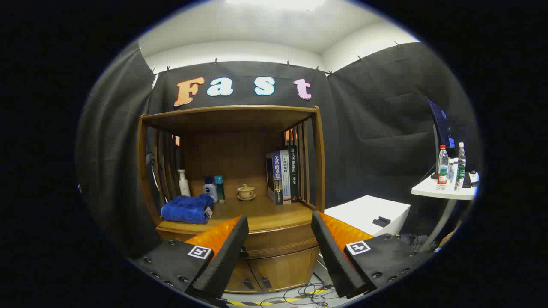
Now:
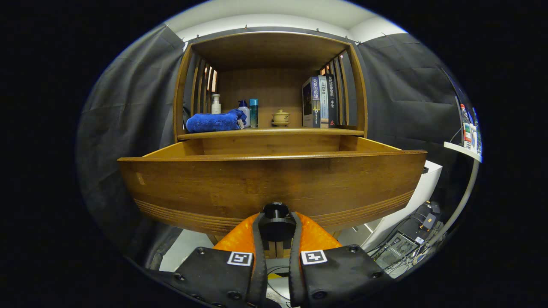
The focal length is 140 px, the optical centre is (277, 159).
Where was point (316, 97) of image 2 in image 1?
[278, 177]
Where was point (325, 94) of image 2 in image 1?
[287, 172]
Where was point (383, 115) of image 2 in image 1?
[351, 158]
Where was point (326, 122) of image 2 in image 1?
[288, 199]
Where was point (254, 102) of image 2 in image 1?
[219, 180]
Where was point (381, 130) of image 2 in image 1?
[350, 173]
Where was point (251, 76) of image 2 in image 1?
[213, 143]
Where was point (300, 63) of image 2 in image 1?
[263, 128]
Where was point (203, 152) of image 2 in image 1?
hidden
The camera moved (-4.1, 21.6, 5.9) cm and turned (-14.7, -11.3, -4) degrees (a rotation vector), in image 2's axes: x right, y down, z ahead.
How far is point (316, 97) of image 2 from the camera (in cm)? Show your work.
Same point in image 1: (278, 177)
Lens distortion: too large to triangulate
Depth by eye ≈ 48.5 cm
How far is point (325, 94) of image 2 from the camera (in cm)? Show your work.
Same point in image 1: (287, 172)
Lens distortion: too large to triangulate
Depth by eye ≈ 47.8 cm
